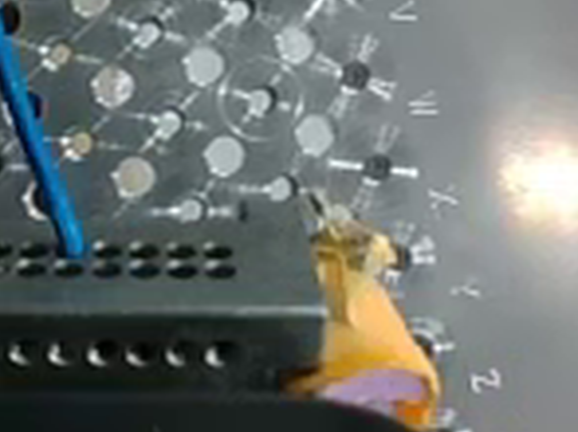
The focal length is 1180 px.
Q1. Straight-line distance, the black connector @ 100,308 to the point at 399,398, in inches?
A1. 1.2in

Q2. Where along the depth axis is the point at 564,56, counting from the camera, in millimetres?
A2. 274mm

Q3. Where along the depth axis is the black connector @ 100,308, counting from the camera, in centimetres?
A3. 10.8cm

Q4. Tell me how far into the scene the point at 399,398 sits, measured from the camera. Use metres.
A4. 0.118m

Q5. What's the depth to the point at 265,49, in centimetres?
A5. 26.5cm

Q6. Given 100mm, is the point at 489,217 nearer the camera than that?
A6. no

